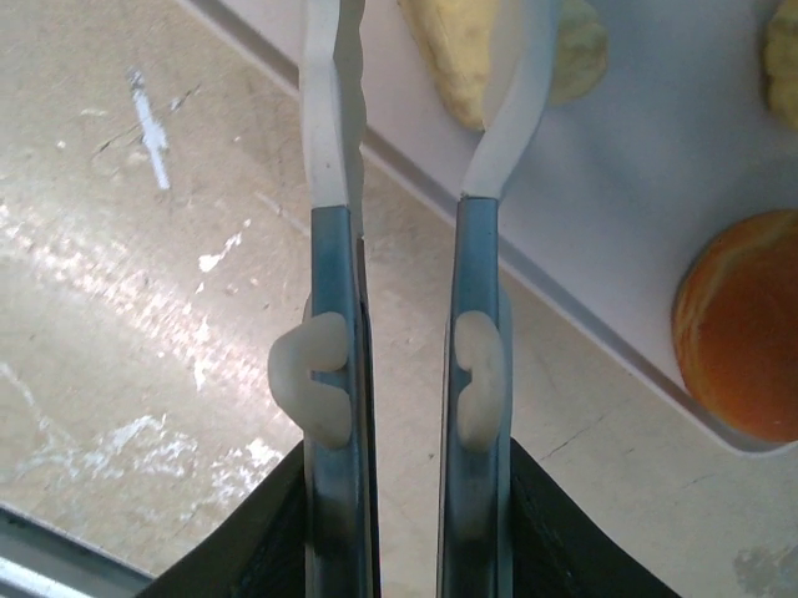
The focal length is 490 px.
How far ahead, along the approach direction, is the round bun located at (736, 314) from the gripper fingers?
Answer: 0.088 meters
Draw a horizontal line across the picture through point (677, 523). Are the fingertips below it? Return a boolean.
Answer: False
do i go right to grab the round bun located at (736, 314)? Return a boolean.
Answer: True
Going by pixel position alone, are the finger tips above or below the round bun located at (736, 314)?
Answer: Below
